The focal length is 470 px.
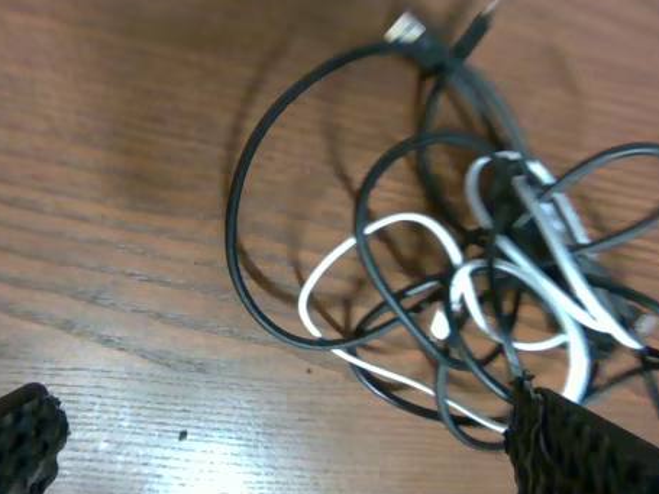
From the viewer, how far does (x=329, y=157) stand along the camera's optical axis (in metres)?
0.22

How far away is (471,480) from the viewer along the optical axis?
255mm

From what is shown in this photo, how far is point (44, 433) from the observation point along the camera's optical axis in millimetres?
89

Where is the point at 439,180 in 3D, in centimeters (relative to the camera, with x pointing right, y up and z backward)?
(5.2, 3.2, -23.2)

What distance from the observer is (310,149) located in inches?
8.39

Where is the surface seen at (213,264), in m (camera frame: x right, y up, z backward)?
(-0.052, -0.008, -0.206)

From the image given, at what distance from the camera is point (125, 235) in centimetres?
19.4

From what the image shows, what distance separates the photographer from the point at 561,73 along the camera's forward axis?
0.800ft

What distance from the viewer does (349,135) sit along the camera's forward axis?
217 millimetres

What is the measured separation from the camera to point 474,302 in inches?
8.69

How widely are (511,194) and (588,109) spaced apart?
0.259ft

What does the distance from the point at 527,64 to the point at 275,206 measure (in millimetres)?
143

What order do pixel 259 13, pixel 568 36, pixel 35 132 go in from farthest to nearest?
pixel 568 36, pixel 259 13, pixel 35 132

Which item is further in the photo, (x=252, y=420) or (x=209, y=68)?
(x=252, y=420)

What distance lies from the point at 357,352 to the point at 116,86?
0.527 feet

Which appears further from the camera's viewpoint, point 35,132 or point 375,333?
point 375,333

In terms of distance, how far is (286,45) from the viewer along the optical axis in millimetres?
205

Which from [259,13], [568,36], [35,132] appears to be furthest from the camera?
[568,36]

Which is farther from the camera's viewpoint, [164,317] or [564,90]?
[564,90]

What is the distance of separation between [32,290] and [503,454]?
24.7 centimetres

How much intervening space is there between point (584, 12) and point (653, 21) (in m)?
0.04

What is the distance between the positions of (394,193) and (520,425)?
0.459 ft

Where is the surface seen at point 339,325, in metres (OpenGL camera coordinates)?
(0.004, -0.037, -0.225)
